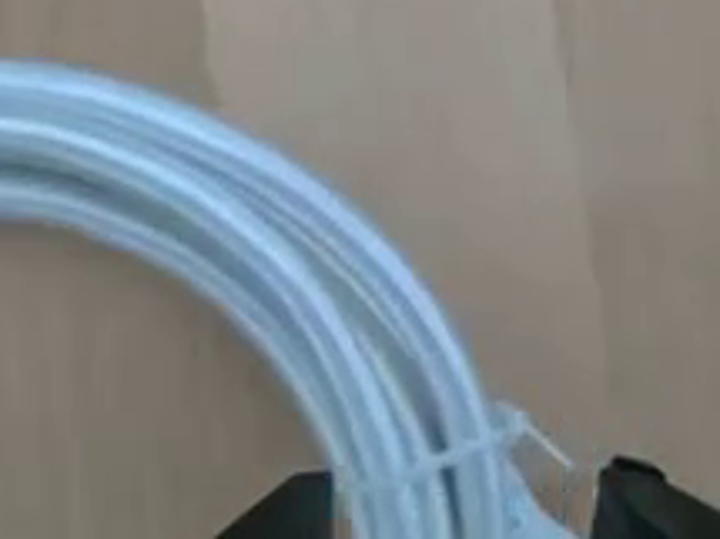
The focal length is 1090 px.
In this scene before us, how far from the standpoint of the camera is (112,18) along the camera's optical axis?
0.469ft

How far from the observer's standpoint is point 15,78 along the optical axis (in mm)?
127

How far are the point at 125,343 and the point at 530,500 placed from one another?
5.7 centimetres

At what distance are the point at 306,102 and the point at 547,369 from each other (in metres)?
0.049

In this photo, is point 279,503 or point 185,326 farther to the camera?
point 185,326

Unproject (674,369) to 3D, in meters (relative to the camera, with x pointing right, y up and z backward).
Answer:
(0.043, -0.014, -0.149)

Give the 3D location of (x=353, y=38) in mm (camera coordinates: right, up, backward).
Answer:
(-1, 31, -146)

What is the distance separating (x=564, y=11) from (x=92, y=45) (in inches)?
2.50

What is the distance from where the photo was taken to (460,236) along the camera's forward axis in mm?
146

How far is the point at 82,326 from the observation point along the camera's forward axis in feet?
0.461

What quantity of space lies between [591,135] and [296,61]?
1.62 inches

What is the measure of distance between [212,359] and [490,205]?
0.140ft

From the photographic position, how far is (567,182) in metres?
0.148

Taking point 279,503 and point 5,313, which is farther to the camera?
point 5,313

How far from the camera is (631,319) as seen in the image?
5.83 inches

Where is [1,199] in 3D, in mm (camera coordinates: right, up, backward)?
(-43, 8, -128)

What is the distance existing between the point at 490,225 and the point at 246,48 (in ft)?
0.132

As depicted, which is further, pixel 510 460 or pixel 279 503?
pixel 510 460

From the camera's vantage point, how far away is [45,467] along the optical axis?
0.457 feet

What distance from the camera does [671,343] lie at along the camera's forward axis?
14.9cm

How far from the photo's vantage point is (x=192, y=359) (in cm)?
14.2
